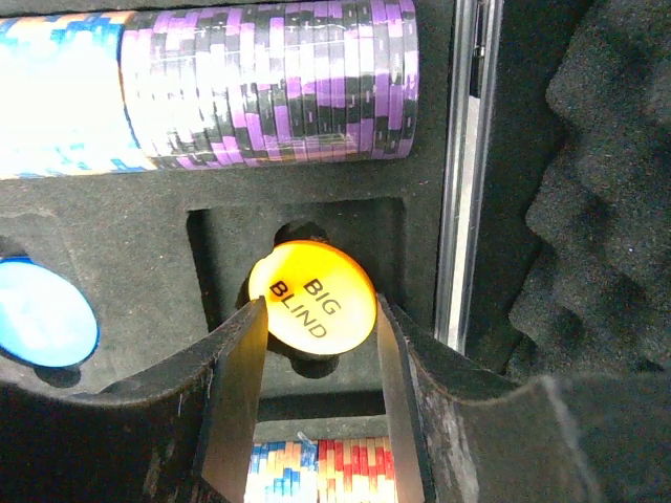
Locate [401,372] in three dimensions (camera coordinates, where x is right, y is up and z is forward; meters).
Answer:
(0.014, -0.026, 0.091)

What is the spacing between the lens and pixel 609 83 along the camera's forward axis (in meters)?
0.09

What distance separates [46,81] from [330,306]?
100mm

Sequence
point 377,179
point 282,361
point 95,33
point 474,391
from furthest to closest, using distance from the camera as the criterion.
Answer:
point 282,361, point 377,179, point 95,33, point 474,391

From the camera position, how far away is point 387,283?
149mm

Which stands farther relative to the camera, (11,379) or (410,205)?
(11,379)

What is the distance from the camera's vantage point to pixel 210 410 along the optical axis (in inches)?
3.32

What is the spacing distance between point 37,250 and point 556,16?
0.17 meters

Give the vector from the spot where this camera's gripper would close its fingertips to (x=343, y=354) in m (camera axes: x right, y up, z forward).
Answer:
(0.008, -0.021, 0.016)

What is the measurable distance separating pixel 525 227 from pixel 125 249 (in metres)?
0.12

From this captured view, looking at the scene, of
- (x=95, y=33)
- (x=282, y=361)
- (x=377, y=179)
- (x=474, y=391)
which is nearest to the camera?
(x=474, y=391)

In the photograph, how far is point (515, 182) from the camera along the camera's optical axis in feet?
0.37

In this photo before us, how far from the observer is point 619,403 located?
0.03 metres

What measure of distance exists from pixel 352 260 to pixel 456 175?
0.04 metres

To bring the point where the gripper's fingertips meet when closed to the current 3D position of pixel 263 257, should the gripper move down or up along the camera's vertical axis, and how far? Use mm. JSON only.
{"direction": "up", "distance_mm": 18}

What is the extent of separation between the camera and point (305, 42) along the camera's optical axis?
0.09m

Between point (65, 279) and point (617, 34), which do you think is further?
point (65, 279)

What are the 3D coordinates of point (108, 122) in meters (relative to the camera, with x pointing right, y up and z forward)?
(-0.054, 0.031, 0.096)

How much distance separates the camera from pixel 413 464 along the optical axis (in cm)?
8.0

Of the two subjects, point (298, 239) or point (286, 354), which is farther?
point (286, 354)

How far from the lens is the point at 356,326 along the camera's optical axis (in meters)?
0.15

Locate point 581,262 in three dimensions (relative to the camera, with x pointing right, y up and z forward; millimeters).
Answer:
(64, -2, 107)

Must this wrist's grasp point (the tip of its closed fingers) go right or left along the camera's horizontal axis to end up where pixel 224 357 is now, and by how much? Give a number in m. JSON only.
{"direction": "left", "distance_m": 0.020}

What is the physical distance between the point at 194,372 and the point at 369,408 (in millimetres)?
104

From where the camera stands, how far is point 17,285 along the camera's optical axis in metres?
0.15

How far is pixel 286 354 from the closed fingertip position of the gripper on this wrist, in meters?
0.03

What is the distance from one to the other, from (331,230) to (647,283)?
0.09 meters
